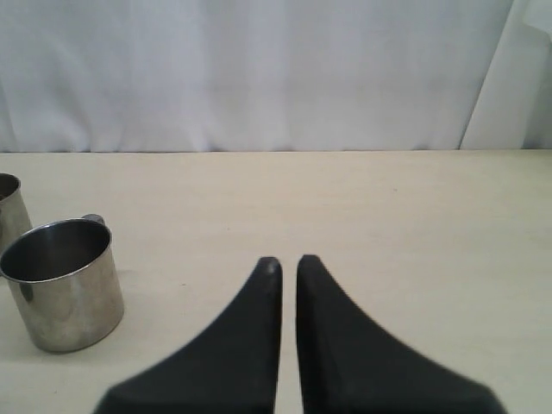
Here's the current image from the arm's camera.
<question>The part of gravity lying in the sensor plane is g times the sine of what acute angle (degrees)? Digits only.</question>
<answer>59</answer>
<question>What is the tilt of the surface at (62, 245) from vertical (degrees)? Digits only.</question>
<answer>7</answer>
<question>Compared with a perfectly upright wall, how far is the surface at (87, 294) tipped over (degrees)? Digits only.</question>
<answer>3</answer>
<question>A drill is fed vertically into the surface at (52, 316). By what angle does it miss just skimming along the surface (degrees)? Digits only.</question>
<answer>4</answer>
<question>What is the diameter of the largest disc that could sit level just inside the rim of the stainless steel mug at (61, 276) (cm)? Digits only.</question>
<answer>7.8</answer>
